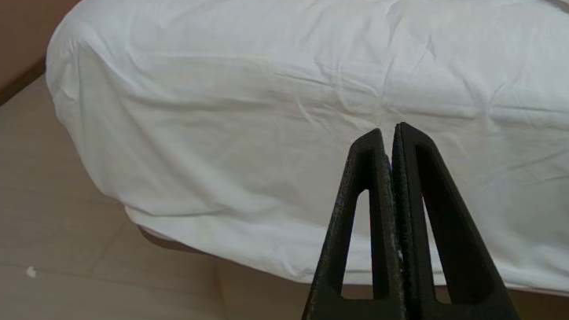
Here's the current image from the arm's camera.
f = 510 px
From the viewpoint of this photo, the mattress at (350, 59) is 0.513 meters away.
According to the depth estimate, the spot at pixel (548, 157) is 0.479 meters from the camera.
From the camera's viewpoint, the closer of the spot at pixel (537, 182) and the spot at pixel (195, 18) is the spot at pixel (537, 182).
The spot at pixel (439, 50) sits 0.503 meters from the camera.
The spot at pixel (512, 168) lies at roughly 0.497 meters from the camera.
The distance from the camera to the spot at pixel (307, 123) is 0.538 meters.
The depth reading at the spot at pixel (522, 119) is 0.470 meters.
